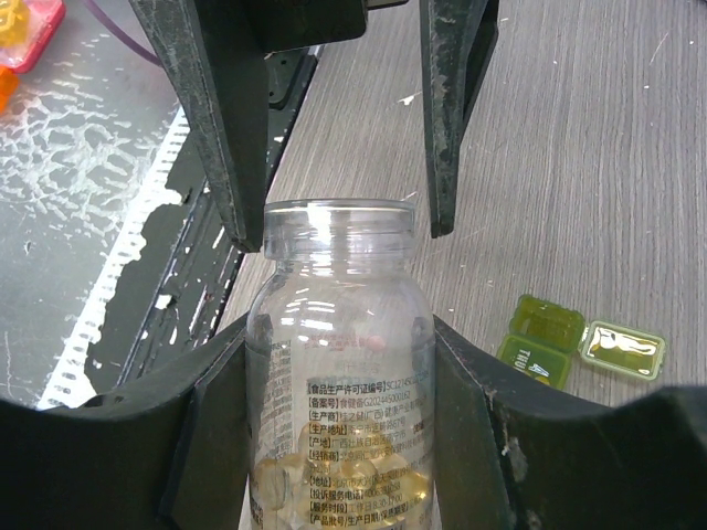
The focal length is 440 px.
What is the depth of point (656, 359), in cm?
24.3
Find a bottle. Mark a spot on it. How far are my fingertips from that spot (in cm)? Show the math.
Where the fingertips would meet: at (341, 322), depth ≈ 14.9 cm
Bottle: at (339, 331), depth ≈ 9.6 cm
Ahead = object depth - fingertip depth = 9.6 - 14.9 = -5.3 cm
Right of the fingertips ≈ 0.0 cm
Down from the fingertips ≈ -0.4 cm
Straight-line distance = √(ahead² + right² + down²) = √((-5.3)² + 0.0² + (-0.4)²) = 5.3 cm
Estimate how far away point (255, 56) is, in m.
0.139
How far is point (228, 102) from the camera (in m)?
0.112
